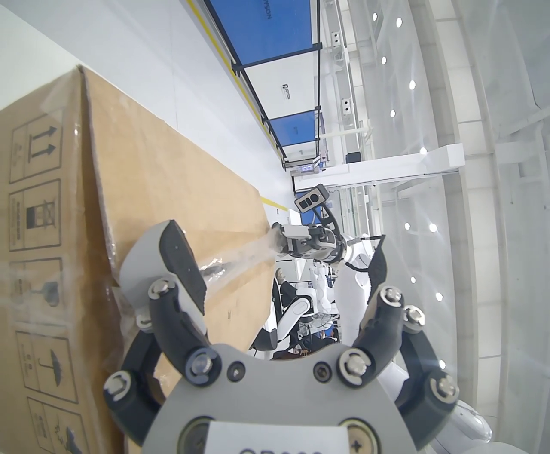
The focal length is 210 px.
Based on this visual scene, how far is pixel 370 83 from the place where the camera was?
6.397 metres

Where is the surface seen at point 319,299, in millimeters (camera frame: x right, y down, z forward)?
(357, 655, 1861)

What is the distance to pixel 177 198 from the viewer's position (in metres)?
0.157

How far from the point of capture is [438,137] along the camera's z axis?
5762 mm

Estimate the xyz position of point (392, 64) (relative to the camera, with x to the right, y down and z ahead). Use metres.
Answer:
(3.512, -5.094, 6.070)

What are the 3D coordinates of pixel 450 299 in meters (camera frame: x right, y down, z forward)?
(4.690, 1.972, 5.401)

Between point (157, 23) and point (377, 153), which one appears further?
point (377, 153)

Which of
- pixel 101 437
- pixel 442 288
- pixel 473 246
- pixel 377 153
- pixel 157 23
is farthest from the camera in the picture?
pixel 377 153

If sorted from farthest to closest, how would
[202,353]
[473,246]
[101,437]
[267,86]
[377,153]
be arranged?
[377,153] → [473,246] → [267,86] → [101,437] → [202,353]

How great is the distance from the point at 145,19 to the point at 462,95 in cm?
707.5

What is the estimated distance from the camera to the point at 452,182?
18.751 feet

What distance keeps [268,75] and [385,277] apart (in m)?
3.570

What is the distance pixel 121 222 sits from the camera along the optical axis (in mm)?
106

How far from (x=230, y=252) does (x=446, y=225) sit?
24.327ft

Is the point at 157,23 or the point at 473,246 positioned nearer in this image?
the point at 157,23

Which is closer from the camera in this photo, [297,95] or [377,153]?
[297,95]

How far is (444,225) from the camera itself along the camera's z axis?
5841mm

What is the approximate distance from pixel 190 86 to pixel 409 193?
7238 millimetres

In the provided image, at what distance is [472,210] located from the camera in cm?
485.5

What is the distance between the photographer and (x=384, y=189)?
23.343ft

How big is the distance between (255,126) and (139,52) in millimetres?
2581

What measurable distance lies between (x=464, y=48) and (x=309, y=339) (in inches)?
307.97

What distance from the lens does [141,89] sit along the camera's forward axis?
1132mm
